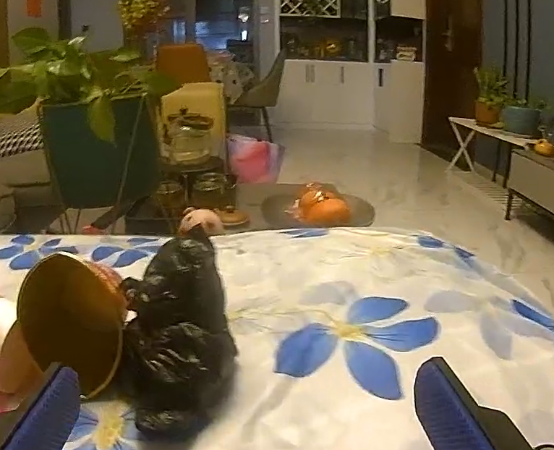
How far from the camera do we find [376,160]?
3.473m

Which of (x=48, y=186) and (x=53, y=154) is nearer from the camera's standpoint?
(x=53, y=154)

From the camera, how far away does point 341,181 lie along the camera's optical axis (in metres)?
2.891

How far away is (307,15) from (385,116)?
4.592 feet

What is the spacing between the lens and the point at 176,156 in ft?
3.329

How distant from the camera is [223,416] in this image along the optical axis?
21.0cm

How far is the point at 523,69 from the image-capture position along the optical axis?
8.197 feet

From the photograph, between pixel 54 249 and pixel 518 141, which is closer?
pixel 54 249

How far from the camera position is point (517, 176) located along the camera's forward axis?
208.5cm

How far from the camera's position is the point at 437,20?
3.776 m

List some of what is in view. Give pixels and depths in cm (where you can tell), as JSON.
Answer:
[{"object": "potted plant", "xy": [88, 137]}, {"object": "black bag", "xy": [182, 340], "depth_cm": 21.1}]

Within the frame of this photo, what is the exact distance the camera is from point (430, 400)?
0.100 m

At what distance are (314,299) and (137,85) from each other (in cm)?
40.7

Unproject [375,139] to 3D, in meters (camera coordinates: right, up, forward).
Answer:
(0.989, 0.851, 4.353)

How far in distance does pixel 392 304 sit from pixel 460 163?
3.356 m

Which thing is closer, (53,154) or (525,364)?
(525,364)

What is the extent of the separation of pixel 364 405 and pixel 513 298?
19.0 cm

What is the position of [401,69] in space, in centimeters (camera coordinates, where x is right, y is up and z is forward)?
(128.4, 158.6, 426.4)
